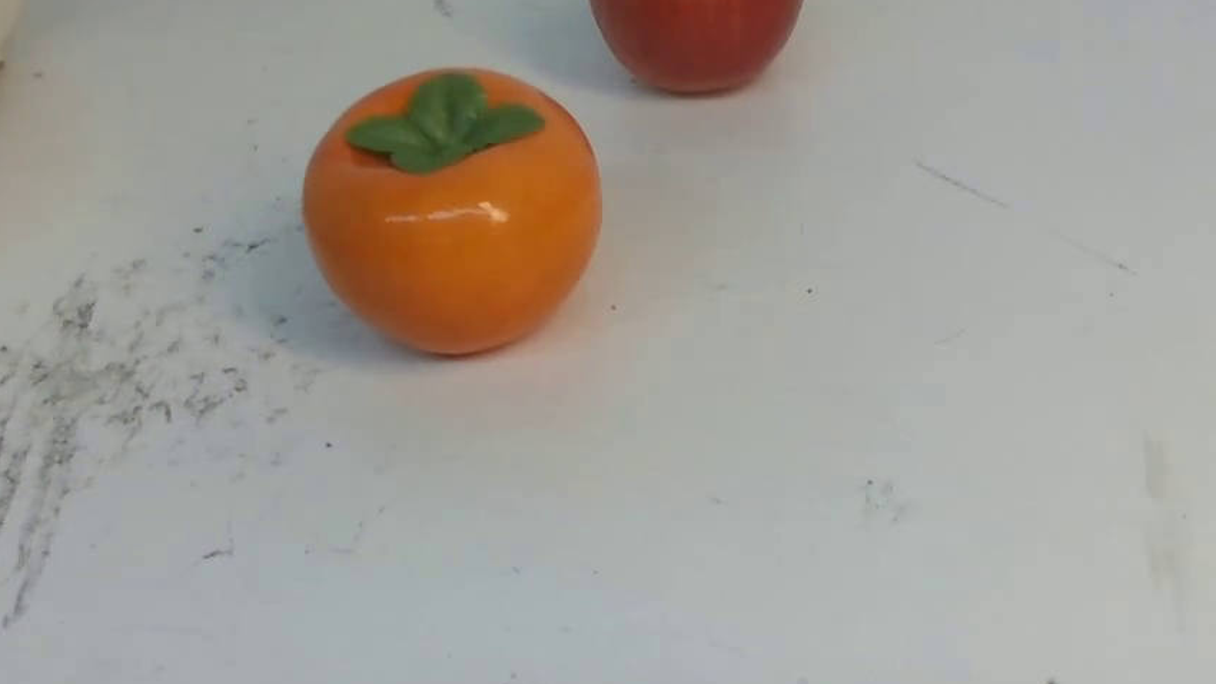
Which would be the incorrect pick if the instruction was 'take the one on the right in this view', the red apple or the orange persimmon? Answer: the orange persimmon
A curtain drawn sideways across the camera's view hides the red apple sooner than the orange persimmon. Was it drawn from the left or right? Answer: right
If the robot collected items in top-down order as shown in the photo, which of the orange persimmon or the red apple would be collected later? Answer: the orange persimmon
